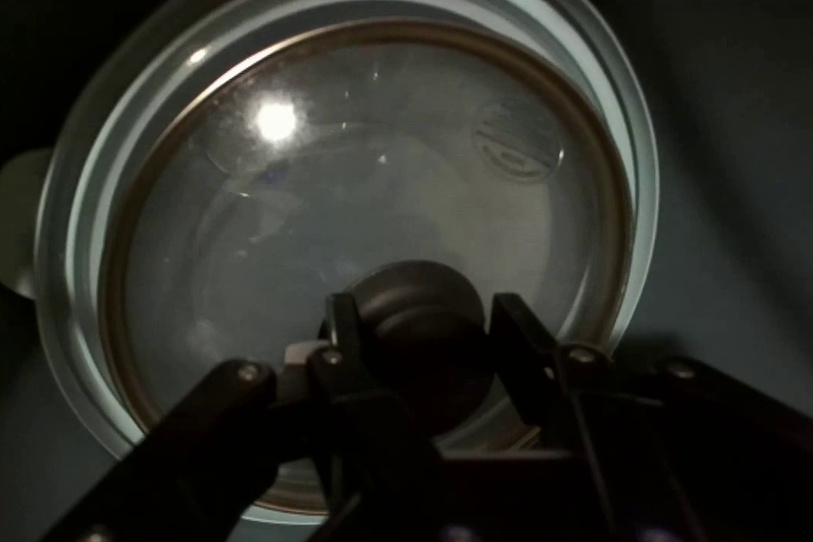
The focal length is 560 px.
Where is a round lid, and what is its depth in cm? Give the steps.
Position in the image: (391, 143)
Opposite edges: (105, 251), (618, 156)
Size in pixels = √((618 - 105)² + (251 - 156)²) = 522 px
Physical size ≈ 17.7 cm
Distance from the camera = focal length × physical size / size in pixels = 560 × 17.7 / 522 = 19.0 cm
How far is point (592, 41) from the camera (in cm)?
18.9
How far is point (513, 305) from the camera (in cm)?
15.8
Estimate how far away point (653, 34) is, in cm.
19.6
